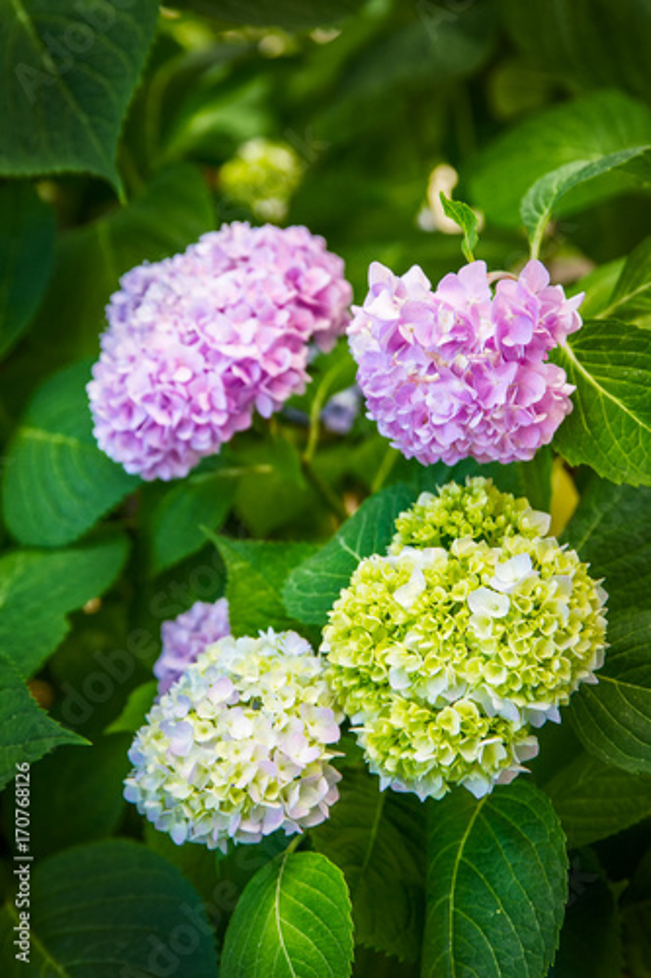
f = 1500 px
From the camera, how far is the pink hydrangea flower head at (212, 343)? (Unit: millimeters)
Its depth is about 752 millimeters.

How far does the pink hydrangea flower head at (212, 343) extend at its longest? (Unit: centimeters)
It's 15.5 centimeters long.

